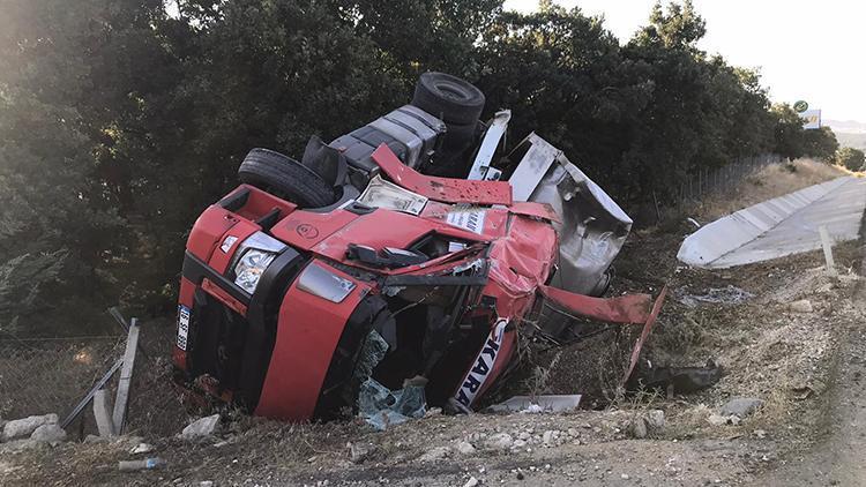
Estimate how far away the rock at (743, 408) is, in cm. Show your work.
Edge pixels: (720, 406), (758, 407)
Real size ≈ 22.4 cm
Size in pixels = √((758 − 720)² + (407 − 406)²) = 38 px
Focal length ≈ 630 px
Distance from the camera = focal length × real size / size in pixels = 630 × 22.4 / 38 = 371.4 cm
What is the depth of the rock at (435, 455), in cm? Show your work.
Edge pixels: (419, 458), (451, 450)
Real size ≈ 17.4 cm
Size in pixels = √((451 − 419)² + (458 − 450)²) = 33 px
Distance from the camera = focal length × real size / size in pixels = 630 × 17.4 / 33 = 332.2 cm
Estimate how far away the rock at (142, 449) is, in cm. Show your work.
Edge pixels: (129, 450), (154, 447)
Real size ≈ 14.8 cm
Size in pixels = √((154 − 129)² + (450 − 447)²) = 25 px
Distance from the camera = focal length × real size / size in pixels = 630 × 14.8 / 25 = 373.0 cm
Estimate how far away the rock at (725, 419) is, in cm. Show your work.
Edge pixels: (707, 419), (740, 421)
Real size ≈ 18.6 cm
Size in pixels = √((740 − 707)² + (421 − 419)²) = 33 px
Distance from the camera = focal length × real size / size in pixels = 630 × 18.6 / 33 = 355.1 cm
